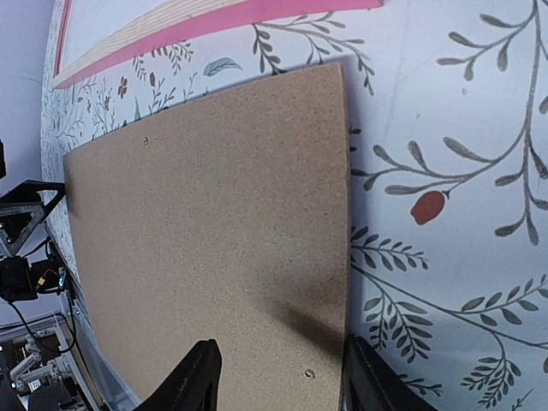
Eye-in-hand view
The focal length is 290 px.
[request] Looking at this photo, what's the depth of the board seen at (214, 223)? No need to be exact. Write numbers in words.
[reply] Five inches.
[request] How far off is the spot at pixel (101, 365) from whoever took this picture? No need to be exact. Write numbers in words.
[reply] Sixteen inches.
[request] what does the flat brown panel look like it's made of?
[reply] Fiberboard or hardboard, by the look of it
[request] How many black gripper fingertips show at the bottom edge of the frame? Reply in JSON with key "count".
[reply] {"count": 2}
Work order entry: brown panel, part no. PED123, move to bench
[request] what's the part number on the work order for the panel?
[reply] PED123
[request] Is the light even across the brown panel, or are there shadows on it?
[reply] It's not even; there's a soft dark shadow on the panel near the gripper fingers.
